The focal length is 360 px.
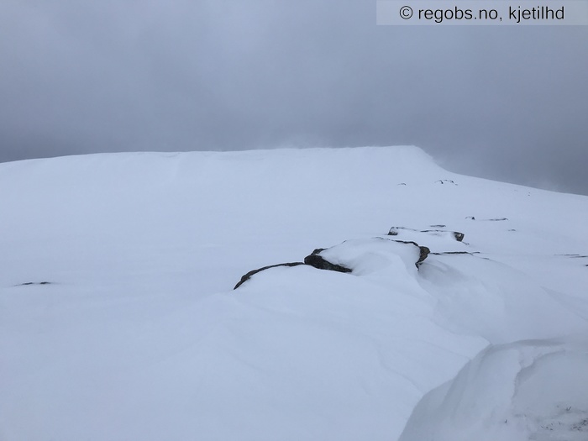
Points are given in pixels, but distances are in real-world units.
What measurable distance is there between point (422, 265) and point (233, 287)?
2.55 m

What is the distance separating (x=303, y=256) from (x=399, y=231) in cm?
329

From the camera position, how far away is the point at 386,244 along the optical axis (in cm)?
523

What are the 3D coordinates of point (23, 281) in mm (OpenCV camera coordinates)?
(-3724, 846, 4984)

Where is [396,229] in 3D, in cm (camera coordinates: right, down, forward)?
(255, 23, 903)

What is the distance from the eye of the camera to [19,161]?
927 inches

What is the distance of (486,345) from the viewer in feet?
9.96

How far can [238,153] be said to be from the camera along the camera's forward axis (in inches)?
1180

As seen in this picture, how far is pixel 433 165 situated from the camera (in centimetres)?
3108

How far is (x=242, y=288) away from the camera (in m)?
3.70

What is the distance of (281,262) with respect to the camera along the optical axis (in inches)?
247

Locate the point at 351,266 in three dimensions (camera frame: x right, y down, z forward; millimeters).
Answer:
(743, 597, 4668)

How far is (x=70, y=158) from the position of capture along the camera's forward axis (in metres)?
24.9

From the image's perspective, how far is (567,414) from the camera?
2463mm
